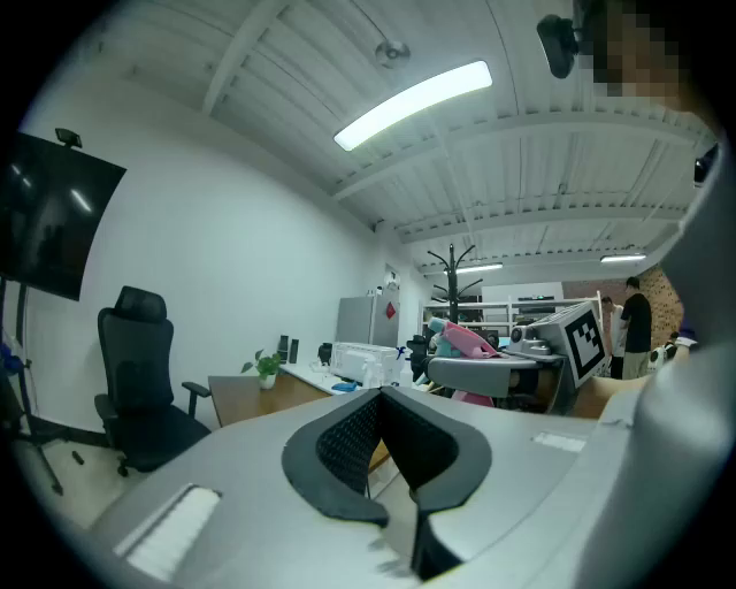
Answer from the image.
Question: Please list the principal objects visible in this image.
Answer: The image shows an office chair, a large dark screen, a potted plant, a coat stand, a grey cabinet or refrigerator, a black-and-white square marker, ceiling lights and several people.

Question: How far apart, point to point, are the point at (468, 341) and pixel (411, 308) (inches)?
Answer: Approx. 136.4 in.

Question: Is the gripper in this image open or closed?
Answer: The gripper's fingers appear to be closed or nearly closed, as their tips meet.

Question: Check whether the distance from the camera to the point at (468, 341) exceeds 5 in.
Answer: Yes.

Question: How far away from the viewer does pixel (507, 265) sit (inches)?
Answer: Approx. 119.3 in.

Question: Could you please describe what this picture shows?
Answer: The picture is a wide-angle view past dark gripper fingers into a white-walled indoor workspace with an office chair, a dark screen, cluttered tables and people on the right-hand side.

